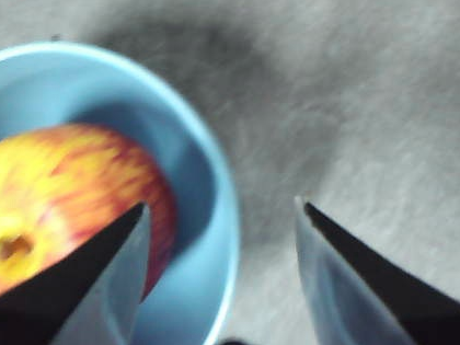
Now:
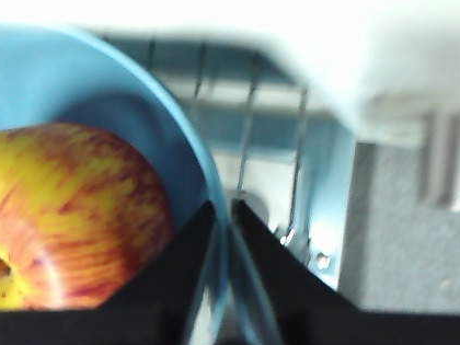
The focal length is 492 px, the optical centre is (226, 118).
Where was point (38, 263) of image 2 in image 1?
moved
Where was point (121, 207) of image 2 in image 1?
moved
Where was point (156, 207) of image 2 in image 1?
moved
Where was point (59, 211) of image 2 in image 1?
moved
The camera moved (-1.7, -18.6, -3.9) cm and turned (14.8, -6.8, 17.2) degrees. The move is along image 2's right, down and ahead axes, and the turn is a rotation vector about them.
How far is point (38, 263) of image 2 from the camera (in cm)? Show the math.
Same point in image 1: it moved, so can't triangulate
Estimated depth ≈ 11.0 cm
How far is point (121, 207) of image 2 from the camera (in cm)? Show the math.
Same point in image 1: it moved, so can't triangulate
Estimated depth ≈ 12.3 cm
